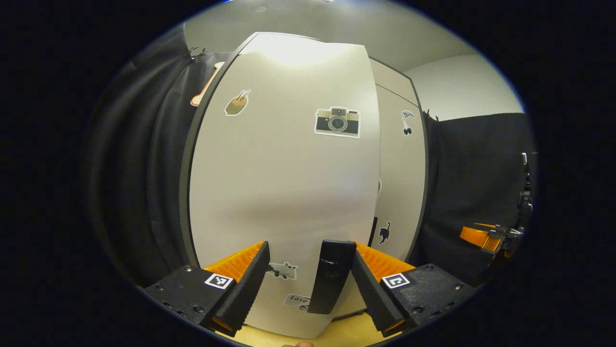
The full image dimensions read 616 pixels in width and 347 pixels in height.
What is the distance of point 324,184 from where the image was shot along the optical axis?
0.150m

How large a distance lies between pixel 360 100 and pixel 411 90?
372 millimetres

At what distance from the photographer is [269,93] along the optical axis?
16.1 centimetres

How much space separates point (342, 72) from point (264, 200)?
8.30 inches

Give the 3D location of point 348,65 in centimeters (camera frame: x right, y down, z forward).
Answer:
(5.8, -18.5, 16.4)

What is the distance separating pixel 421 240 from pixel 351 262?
720mm

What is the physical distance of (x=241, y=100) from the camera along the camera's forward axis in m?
0.161

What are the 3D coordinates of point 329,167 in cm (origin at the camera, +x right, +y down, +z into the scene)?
(2.1, -1.0, 15.1)

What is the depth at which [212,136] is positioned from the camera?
156mm

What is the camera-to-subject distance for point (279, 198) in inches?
5.87

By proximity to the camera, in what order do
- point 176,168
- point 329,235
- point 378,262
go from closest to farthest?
point 378,262 < point 329,235 < point 176,168

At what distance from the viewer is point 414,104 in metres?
0.325

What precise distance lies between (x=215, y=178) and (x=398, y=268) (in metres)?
0.196

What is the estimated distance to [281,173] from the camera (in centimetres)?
15.1

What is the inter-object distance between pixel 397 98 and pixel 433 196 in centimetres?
61.5

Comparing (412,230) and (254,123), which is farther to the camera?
(412,230)

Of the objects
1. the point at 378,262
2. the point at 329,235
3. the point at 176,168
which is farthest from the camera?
the point at 176,168

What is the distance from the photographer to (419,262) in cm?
49.1

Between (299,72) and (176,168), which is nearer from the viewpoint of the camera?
(299,72)

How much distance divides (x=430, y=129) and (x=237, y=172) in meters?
1.232

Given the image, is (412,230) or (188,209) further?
(412,230)

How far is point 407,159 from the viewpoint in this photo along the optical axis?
29.6cm

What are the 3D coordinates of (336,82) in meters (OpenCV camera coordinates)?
(0.036, -0.138, 0.161)
